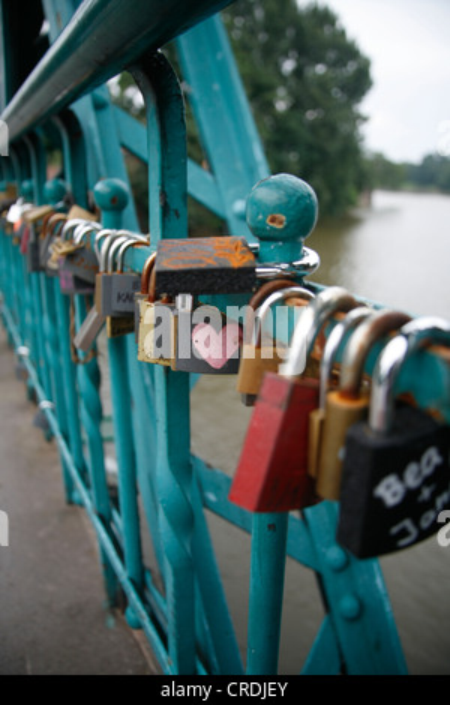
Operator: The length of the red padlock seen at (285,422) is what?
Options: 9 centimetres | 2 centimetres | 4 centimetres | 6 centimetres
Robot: 9 centimetres
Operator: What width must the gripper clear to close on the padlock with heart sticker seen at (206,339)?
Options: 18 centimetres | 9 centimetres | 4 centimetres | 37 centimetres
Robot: 4 centimetres
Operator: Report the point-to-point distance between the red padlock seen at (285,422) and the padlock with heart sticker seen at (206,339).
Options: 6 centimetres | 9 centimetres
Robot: 9 centimetres
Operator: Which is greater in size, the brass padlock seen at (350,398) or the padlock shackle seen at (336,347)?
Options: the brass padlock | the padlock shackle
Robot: the brass padlock
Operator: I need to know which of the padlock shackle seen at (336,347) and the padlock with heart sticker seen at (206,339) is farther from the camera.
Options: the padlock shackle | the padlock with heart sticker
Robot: the padlock with heart sticker
